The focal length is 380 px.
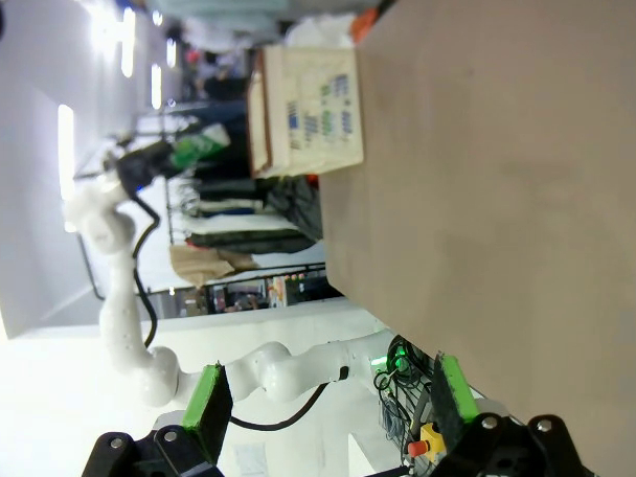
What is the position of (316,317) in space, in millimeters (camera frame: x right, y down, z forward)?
(-8, 397, 1899)

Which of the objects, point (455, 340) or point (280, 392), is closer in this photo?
point (455, 340)

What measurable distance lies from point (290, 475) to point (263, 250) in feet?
4.326

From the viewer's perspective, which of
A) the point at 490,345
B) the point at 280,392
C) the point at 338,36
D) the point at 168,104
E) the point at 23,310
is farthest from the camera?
the point at 168,104

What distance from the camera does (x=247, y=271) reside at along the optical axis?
1968mm

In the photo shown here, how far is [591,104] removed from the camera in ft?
0.857

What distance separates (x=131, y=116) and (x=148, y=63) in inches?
24.90

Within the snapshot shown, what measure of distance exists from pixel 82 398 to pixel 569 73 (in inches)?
88.75

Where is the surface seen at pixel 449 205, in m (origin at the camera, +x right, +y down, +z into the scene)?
(0.183, -0.047, 0.513)

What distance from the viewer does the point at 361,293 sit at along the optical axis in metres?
0.885

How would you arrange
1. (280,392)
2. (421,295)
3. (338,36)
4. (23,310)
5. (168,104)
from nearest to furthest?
(421,295) < (280,392) < (338,36) < (23,310) < (168,104)

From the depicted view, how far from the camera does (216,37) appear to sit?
3.055 m

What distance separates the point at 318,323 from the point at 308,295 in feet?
3.247

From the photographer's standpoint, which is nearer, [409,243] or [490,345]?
[490,345]

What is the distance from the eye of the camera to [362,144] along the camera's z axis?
79.2cm

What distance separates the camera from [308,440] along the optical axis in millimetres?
1928

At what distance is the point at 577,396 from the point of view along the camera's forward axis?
0.295 m

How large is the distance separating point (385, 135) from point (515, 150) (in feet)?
1.104

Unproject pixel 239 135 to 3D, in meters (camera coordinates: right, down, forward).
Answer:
(-0.385, -0.504, 1.801)

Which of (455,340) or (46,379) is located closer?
(455,340)

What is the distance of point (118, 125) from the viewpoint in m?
3.393

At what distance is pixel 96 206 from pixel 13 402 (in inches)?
70.89

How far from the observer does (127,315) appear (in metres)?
0.793
